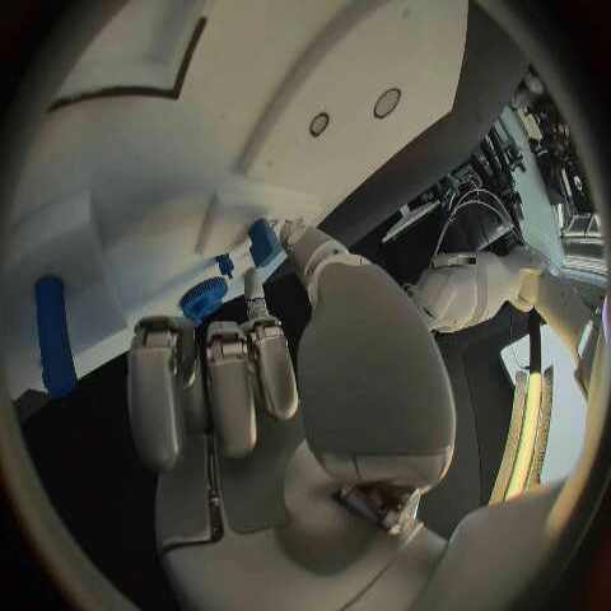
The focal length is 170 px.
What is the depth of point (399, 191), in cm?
30.2
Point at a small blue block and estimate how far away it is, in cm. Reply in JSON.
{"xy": [266, 247], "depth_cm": 12.2}
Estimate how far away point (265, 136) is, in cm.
6.5
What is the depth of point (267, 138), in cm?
6.5
